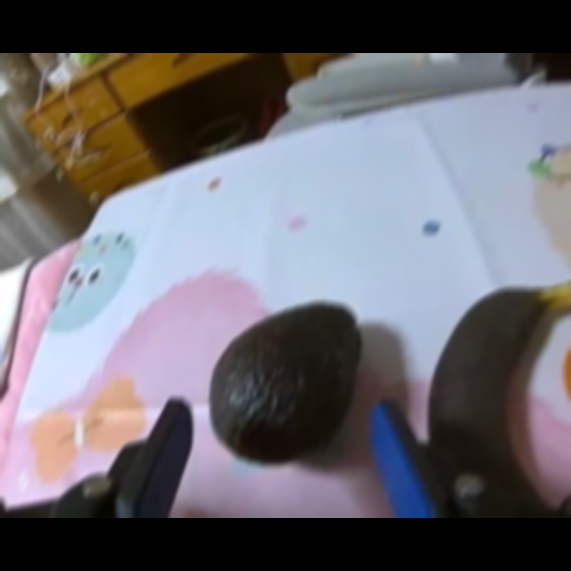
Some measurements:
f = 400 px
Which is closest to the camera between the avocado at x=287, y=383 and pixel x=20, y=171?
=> the avocado at x=287, y=383
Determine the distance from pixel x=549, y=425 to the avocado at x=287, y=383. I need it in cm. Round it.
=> about 12 centimeters
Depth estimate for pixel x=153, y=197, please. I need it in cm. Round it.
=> about 38 centimeters
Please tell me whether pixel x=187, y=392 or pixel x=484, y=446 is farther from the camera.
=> pixel x=187, y=392
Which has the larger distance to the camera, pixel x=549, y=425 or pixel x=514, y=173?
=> pixel x=514, y=173
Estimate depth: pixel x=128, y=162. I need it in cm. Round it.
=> about 119 centimeters
